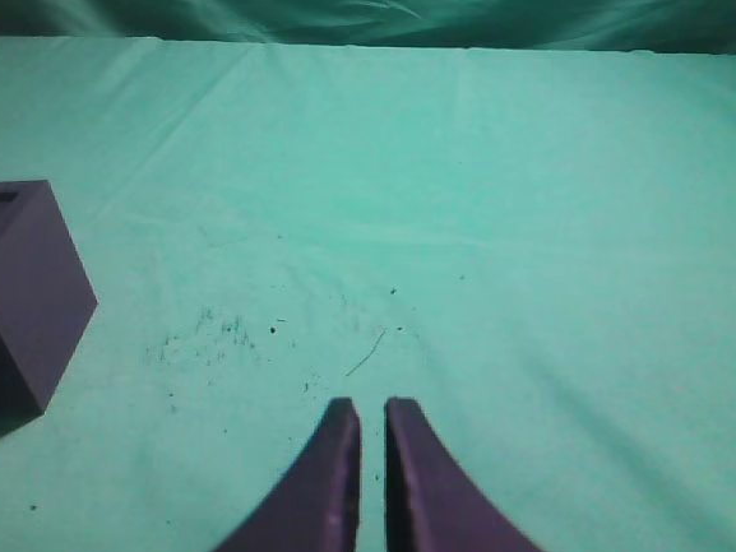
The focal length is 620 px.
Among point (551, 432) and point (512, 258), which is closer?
point (551, 432)

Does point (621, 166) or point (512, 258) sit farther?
point (621, 166)

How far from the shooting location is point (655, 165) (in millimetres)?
436

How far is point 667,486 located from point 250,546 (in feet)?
0.739

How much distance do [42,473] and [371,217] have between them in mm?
231

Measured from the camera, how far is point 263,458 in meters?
0.267

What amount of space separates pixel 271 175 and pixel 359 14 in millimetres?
275

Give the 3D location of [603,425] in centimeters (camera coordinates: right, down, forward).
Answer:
(10.1, 6.4, 27.1)

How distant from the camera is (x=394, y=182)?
17.30 inches

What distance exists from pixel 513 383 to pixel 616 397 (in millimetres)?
45

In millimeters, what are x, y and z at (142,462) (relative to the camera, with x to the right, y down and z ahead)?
(-95, 79, 269)

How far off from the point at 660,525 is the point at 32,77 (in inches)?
26.70

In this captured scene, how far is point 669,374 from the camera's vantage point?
29.1cm

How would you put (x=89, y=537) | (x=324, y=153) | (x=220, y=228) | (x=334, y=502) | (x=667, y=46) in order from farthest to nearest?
(x=667, y=46)
(x=324, y=153)
(x=220, y=228)
(x=89, y=537)
(x=334, y=502)

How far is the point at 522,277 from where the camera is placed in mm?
351

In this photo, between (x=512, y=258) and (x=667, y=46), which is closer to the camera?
(x=512, y=258)

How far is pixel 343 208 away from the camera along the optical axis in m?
0.417

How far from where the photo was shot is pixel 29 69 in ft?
2.173

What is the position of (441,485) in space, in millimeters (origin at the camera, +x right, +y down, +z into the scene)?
(10, 28, 85)

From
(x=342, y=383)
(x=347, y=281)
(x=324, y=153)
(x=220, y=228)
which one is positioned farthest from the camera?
(x=324, y=153)

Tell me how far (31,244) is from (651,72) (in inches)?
20.38

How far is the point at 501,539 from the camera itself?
73 millimetres

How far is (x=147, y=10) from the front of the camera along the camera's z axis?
697 mm
